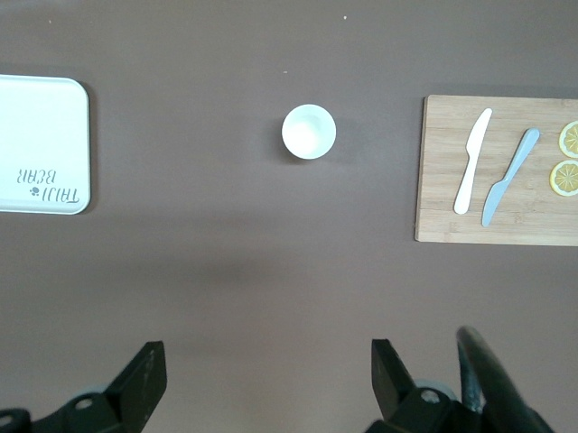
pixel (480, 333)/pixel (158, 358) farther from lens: pixel (480, 333)
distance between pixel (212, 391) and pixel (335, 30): 653 mm
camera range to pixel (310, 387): 626 mm
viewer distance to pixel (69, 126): 569 mm
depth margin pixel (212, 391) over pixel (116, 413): 518 mm
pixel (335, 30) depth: 555 mm
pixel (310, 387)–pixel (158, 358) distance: 551 mm
